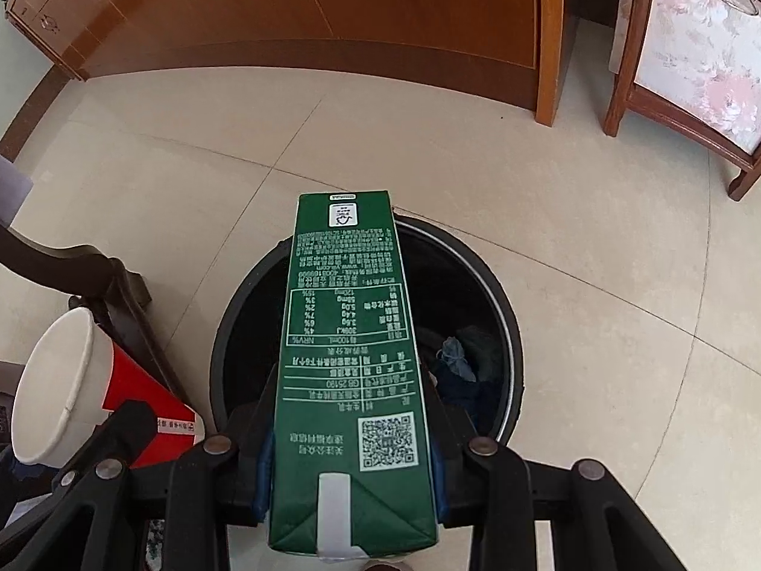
- how wide is the green carton at [351, 468], more than 9cm? Reply YES or NO.
- NO.
- Of the black bin at [435, 256] and the green carton at [351, 468], which is a longer way from the camera? Reply in plain English.
- The black bin is the farther one.
